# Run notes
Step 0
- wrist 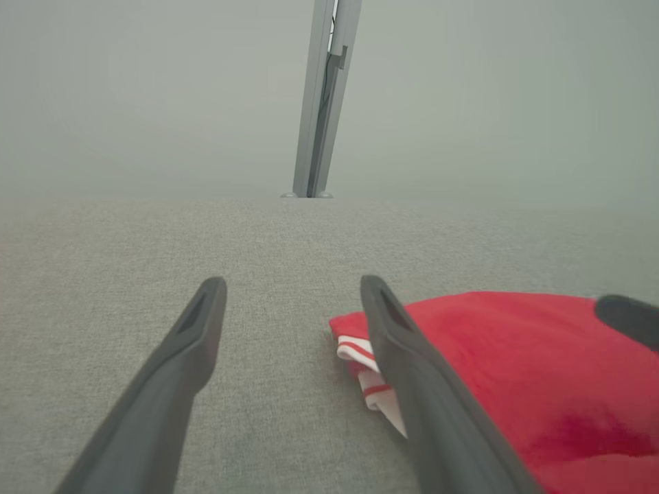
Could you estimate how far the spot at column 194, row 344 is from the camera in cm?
7.6
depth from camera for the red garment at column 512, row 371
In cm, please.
17.8
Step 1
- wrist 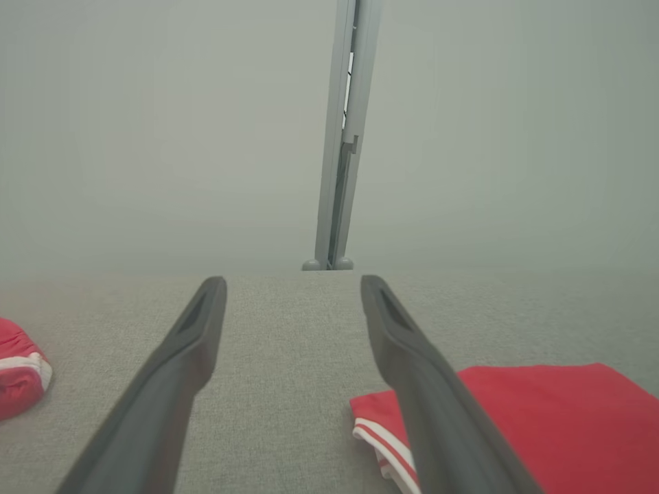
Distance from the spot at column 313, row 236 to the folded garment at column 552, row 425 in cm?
55.0
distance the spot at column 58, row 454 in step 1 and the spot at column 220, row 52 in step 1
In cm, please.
57.5
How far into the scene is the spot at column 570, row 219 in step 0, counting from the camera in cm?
46.4
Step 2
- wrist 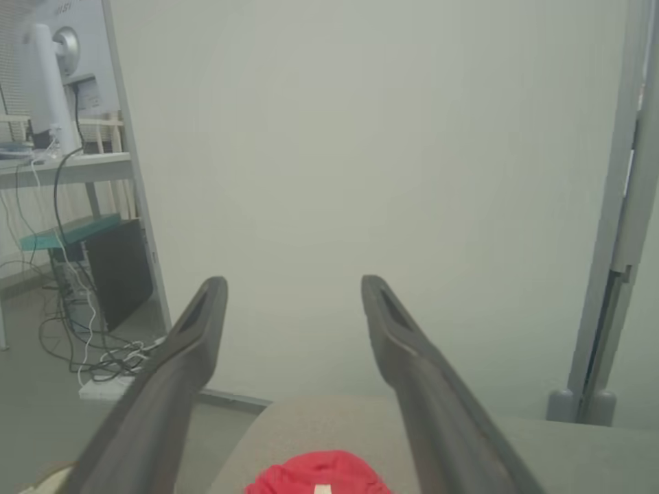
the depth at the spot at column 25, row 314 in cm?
141.3
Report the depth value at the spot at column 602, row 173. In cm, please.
59.5
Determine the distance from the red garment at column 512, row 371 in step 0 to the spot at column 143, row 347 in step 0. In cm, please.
19.8
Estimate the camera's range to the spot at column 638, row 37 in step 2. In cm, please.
52.1
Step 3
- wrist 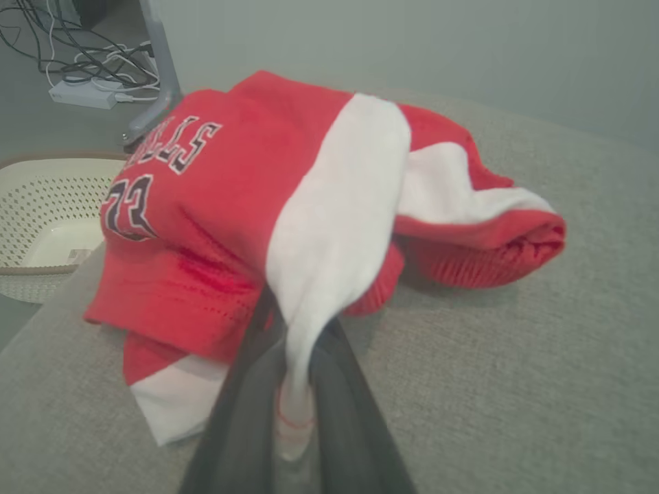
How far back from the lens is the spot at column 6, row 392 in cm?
13.1
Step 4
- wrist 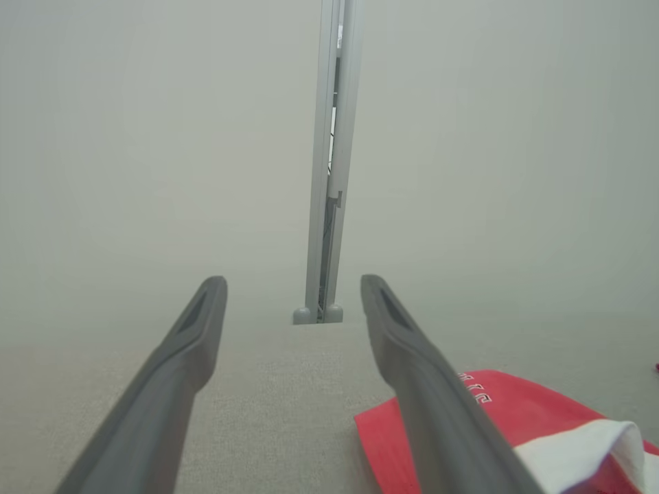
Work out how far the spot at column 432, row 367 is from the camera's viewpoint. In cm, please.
7.3
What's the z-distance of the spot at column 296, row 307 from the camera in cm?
74.6
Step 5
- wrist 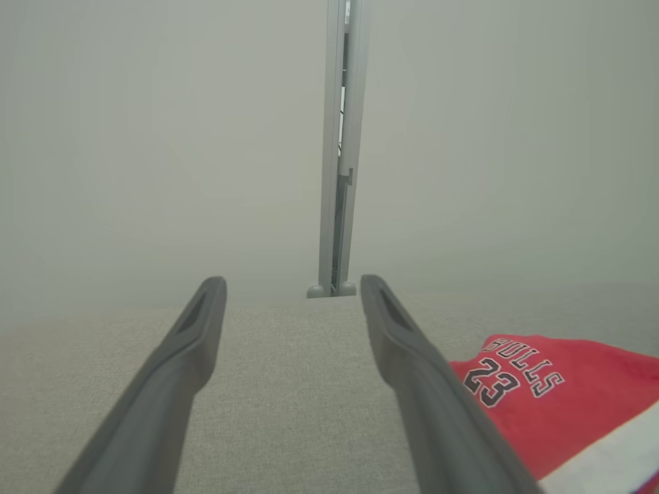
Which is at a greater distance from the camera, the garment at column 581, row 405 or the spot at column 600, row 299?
spot at column 600, row 299
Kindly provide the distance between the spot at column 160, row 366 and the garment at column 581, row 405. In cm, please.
27.7
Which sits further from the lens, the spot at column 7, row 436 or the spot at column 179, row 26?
spot at column 179, row 26
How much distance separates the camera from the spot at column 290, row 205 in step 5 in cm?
69.2
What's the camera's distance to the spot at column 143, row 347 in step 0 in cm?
17.6
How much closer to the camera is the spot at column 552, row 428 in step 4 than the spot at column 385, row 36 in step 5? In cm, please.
41.3
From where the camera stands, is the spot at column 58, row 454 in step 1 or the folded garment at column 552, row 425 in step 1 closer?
spot at column 58, row 454 in step 1
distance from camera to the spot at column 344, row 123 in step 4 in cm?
65.2
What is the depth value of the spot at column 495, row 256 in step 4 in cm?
80.4
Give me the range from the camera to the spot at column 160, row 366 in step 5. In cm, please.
6.9
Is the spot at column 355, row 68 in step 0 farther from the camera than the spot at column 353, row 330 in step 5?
yes
